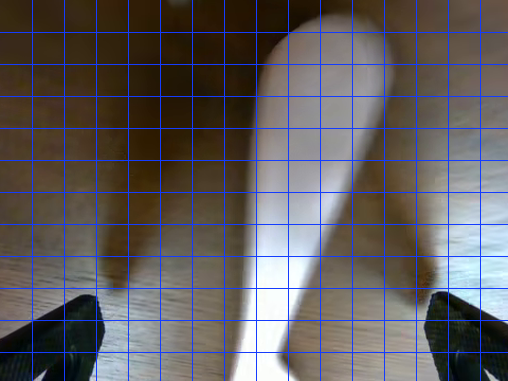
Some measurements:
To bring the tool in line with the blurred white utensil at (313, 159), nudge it right.
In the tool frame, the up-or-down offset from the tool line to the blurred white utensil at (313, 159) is 1.8 in up.
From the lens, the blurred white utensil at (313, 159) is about 2.9 in away.
